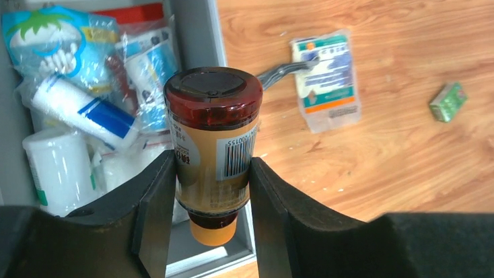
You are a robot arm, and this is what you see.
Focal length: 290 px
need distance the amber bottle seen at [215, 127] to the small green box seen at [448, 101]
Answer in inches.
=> 18.6
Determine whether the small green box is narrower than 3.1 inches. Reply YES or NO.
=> YES.
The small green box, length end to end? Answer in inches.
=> 2.5
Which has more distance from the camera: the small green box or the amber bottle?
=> small green box
